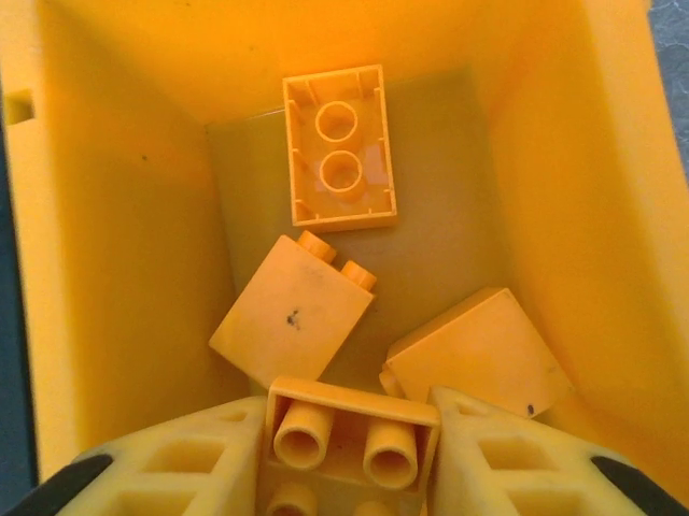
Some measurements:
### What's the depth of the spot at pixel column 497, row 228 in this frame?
138 mm.

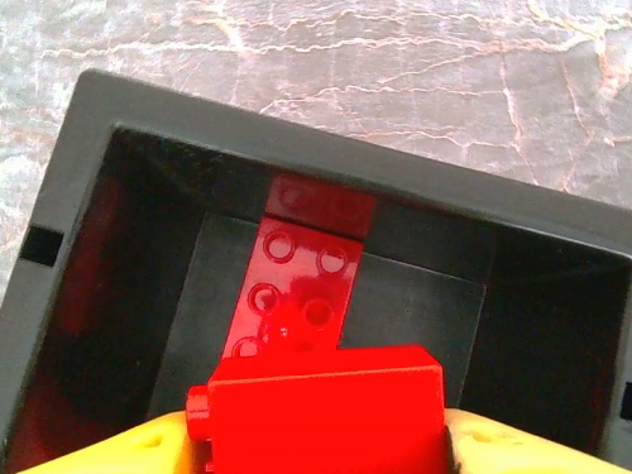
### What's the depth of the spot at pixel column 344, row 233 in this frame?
140 mm.

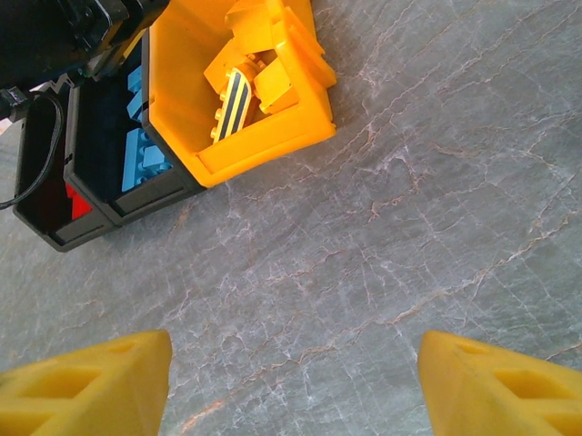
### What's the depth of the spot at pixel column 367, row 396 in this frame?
216 mm.

